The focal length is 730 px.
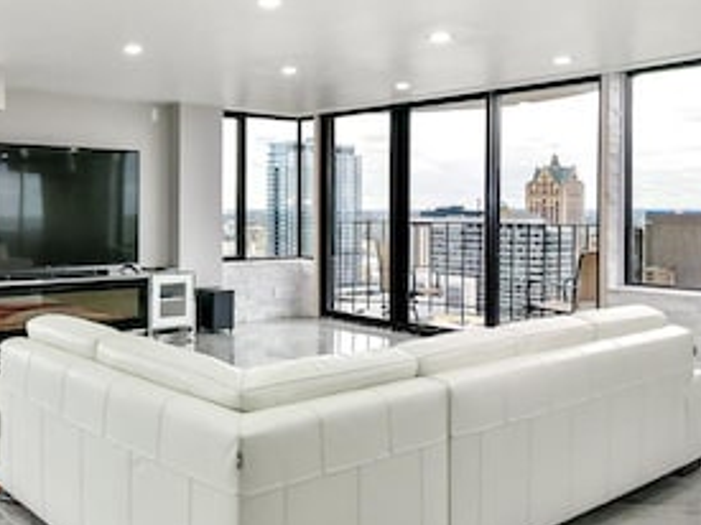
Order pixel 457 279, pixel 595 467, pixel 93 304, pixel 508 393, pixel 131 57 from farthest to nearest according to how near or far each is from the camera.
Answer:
pixel 457 279, pixel 93 304, pixel 131 57, pixel 595 467, pixel 508 393

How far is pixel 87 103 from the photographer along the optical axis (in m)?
6.79

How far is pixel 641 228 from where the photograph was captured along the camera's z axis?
6488mm

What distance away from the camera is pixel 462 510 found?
2594 mm

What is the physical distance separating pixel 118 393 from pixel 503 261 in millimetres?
5560

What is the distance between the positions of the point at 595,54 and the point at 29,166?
15.1 feet

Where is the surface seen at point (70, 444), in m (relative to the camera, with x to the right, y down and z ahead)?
(-0.97, 0.63, 2.39)

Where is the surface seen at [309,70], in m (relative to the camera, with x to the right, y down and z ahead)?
(-0.36, -1.56, 5.89)

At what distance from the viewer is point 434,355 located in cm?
262

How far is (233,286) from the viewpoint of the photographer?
8258 millimetres

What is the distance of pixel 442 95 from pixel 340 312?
275 cm

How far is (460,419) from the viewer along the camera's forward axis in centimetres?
253

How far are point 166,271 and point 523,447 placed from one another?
16.1 ft

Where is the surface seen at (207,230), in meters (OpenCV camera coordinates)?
(-1.56, -0.34, 7.70)

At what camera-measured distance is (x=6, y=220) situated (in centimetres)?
587

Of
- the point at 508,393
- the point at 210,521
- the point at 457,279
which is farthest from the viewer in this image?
the point at 457,279

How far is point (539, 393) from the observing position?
2901 mm

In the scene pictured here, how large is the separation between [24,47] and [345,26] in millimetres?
2186

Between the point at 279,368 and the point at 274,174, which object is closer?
the point at 279,368

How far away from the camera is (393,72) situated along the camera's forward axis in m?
6.18

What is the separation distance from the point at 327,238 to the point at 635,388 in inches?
215

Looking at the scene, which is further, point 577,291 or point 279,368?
point 577,291
